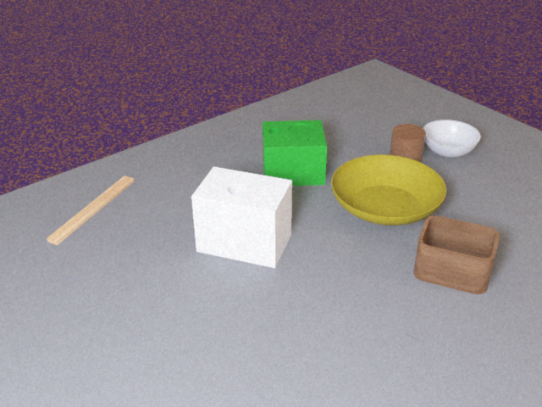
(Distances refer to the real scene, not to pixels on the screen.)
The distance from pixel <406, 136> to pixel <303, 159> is 0.15 m.
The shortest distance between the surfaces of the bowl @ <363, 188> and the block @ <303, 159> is 0.02 m.
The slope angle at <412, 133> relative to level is 0 deg.
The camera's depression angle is 35 deg.
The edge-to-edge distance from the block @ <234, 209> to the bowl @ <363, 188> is 0.06 m.
